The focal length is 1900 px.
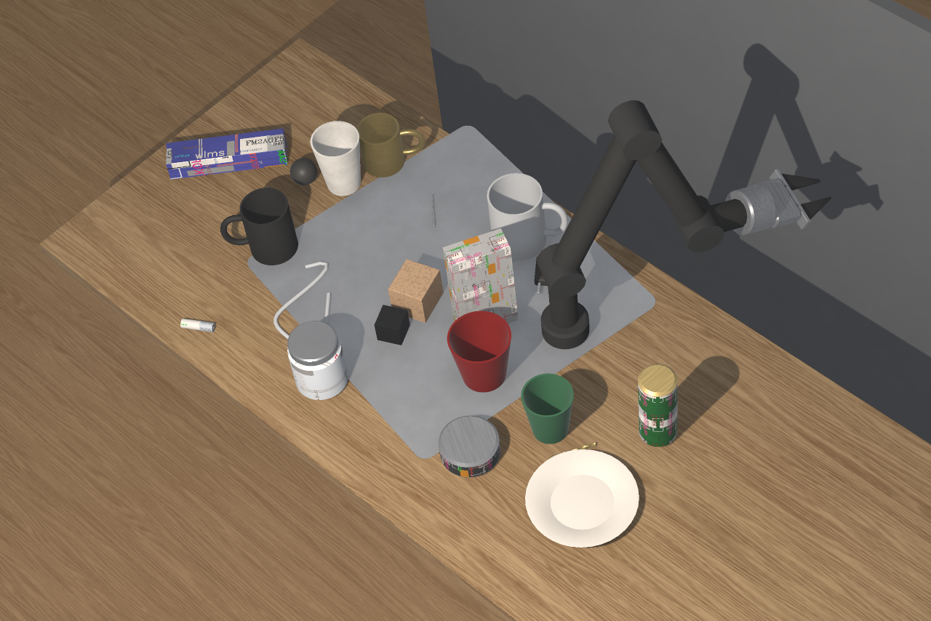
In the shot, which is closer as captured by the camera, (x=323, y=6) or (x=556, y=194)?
(x=556, y=194)

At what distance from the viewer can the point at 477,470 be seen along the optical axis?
103.15 inches

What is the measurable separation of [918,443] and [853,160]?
0.459 meters

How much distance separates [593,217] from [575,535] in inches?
16.90

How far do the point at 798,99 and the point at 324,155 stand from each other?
0.715m

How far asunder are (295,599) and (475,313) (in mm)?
1049

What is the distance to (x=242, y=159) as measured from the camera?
9.816 feet

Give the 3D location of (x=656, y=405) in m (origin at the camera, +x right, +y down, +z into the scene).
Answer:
(0.257, 0.128, 2.551)

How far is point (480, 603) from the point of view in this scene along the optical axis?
11.463ft

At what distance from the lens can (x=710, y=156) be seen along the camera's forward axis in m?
3.083

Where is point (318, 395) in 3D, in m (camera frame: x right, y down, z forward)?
(-0.211, 0.121, 2.719)

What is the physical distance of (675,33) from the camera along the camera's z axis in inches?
115.29

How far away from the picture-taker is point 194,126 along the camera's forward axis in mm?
3080

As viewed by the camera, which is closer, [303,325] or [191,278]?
[303,325]

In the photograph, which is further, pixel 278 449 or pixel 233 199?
pixel 278 449

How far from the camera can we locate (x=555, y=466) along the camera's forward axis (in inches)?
103.16

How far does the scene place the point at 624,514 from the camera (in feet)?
8.418
